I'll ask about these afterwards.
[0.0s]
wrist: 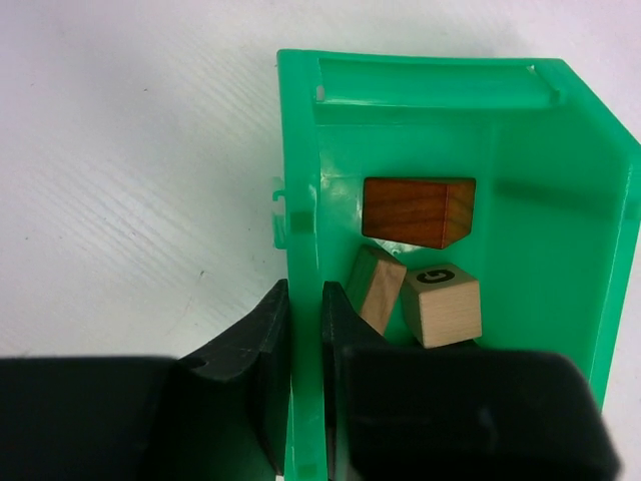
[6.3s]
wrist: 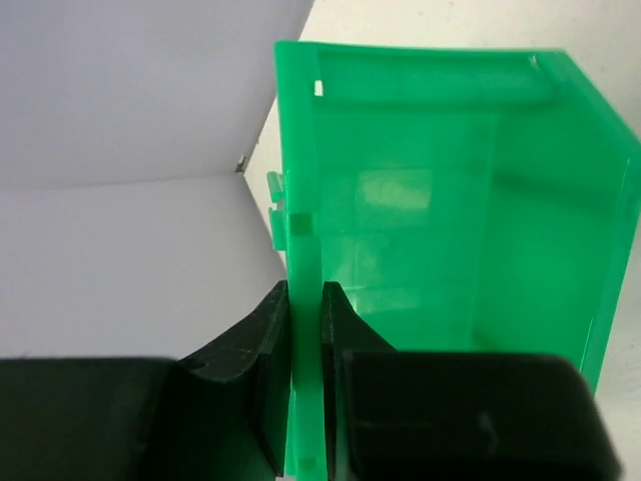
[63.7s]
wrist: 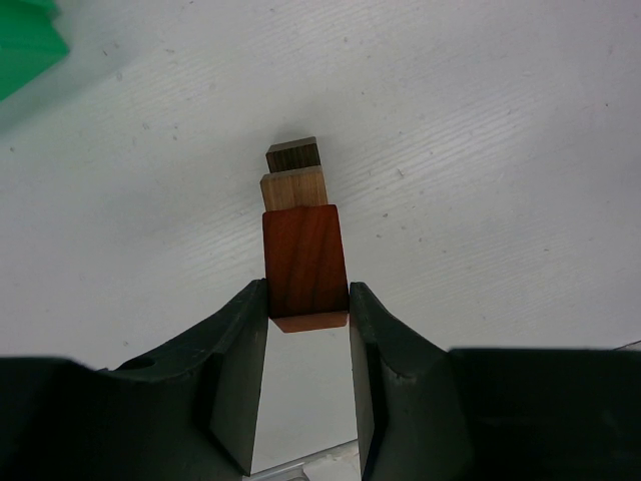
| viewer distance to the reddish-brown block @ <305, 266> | 14.8 cm |
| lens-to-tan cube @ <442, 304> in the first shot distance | 18.7 cm |
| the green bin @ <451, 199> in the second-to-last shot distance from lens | 21.6 cm |
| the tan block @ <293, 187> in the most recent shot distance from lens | 18.4 cm |
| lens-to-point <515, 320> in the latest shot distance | 30.4 cm |
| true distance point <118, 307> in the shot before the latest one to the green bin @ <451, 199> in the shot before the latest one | 51.1 cm |
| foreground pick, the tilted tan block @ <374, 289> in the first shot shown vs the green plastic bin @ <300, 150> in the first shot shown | the green plastic bin |
